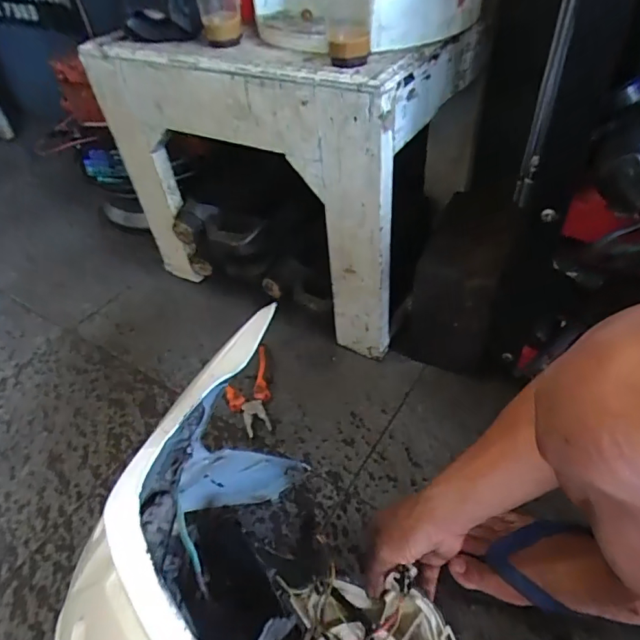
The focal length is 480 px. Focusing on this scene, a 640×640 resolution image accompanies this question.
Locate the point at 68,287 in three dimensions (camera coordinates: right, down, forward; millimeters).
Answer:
(-492, -64, 945)

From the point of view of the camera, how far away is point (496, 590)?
0.52 m

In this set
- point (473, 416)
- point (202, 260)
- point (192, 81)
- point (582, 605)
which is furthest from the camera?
point (202, 260)

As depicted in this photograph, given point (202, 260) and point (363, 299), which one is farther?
point (202, 260)

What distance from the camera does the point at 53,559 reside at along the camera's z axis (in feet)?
1.96

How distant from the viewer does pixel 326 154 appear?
0.57 meters

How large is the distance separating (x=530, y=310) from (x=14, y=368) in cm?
84.7

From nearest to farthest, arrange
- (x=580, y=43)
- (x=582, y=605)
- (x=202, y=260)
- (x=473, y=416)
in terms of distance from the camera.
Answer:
1. (x=580, y=43)
2. (x=582, y=605)
3. (x=473, y=416)
4. (x=202, y=260)

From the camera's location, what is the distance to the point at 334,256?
0.67 meters

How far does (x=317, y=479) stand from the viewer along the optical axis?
0.65m

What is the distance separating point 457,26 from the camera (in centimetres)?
56.6

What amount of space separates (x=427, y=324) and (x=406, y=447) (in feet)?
0.57

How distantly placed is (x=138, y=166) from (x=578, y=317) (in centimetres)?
71.8

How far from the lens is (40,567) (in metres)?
0.59

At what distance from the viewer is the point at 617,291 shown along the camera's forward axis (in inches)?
27.28

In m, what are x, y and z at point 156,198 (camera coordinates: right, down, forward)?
(-0.285, -0.212, 0.841)

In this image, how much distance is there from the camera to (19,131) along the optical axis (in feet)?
4.89

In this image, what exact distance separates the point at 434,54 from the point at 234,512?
0.61 metres

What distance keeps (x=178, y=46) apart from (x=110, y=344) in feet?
1.63

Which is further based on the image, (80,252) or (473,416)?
(80,252)

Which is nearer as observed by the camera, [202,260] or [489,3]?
[489,3]

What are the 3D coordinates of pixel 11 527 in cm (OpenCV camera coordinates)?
(-40.2, 27.1, 62.9)

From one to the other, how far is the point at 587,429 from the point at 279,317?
2.052 ft
